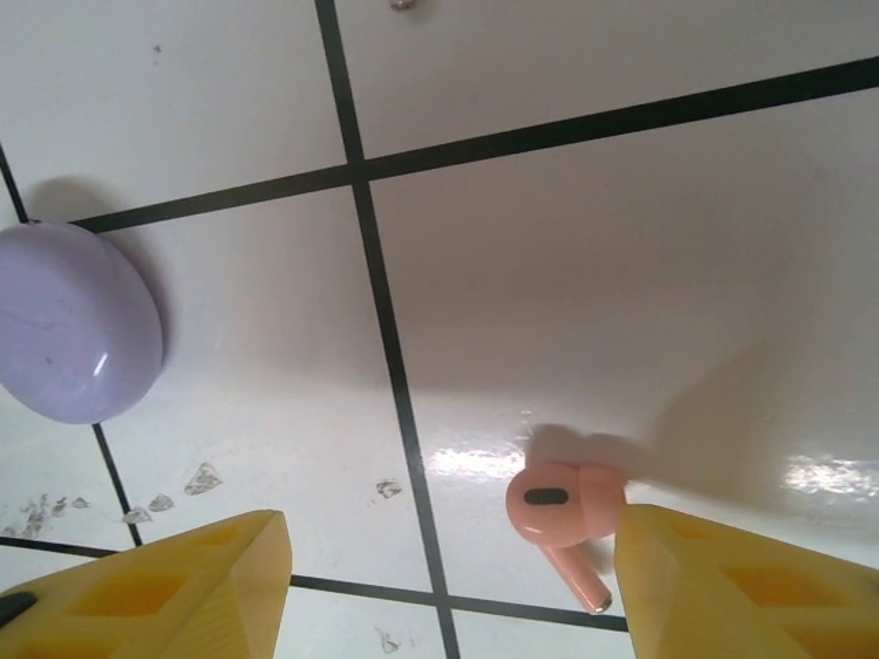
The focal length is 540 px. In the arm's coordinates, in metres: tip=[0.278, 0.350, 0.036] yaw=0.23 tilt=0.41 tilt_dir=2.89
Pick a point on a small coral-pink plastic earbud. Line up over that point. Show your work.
Small coral-pink plastic earbud: pixel (563, 511)
Spot straight below the gripper: (490, 469)
Gap right in the picture ≈ 0.016 m
Gap up in the picture ≈ -0.003 m
Picture right, in the arm's axes = (cos(yaw), sin(yaw)) = (cos(0.23), sin(0.23)) = (0.974, 0.228)
Picture up, in the arm's axes = (-sin(yaw), cos(yaw)) = (-0.228, 0.974)
Move = gap right × picture right + gap up × picture up = 0.016 × (0.974, 0.228) + (-0.003) × (-0.228, 0.974) = (0.016, 0.001) m
Goal = tip + move = (0.278, 0.350) + (0.016, 0.001) = (0.294, 0.351) m
Length of the move = √(0.016² + 0.001²) = 0.016 m
Lined up before the move (within 0.02 m)? 0.016 < 0.02, so yes
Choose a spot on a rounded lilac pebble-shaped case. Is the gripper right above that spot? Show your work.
Rounded lilac pebble-shaped case: pixel (69, 323)
Spot straight below the gripper: (490, 469)
Gap right in the picture ≈ -0.094 m
Gap up in the picture ≈ 0.030 m
Picture right, in the arm's axes = (cos(yaw), sin(yaw)) = (cos(0.23), sin(0.23)) = (0.974, 0.228)
Picture up, in the arm's axes = (-sin(yaw), cos(yaw)) = (-0.228, 0.974)
Move = gap right × picture right + gap up × picture up = -0.094 × (0.974, 0.228) + 0.030 × (-0.228, 0.974) = (-0.098, 0.008) m
Goal = tip + move = (0.278, 0.350) + (-0.098, 0.008) = (0.180, 0.358) m
Length of the move = √((-0.098)² + 0.008²) = 0.098 m
Lined up (within 0.02 m)? 0.098 ≥ 0.02, so no
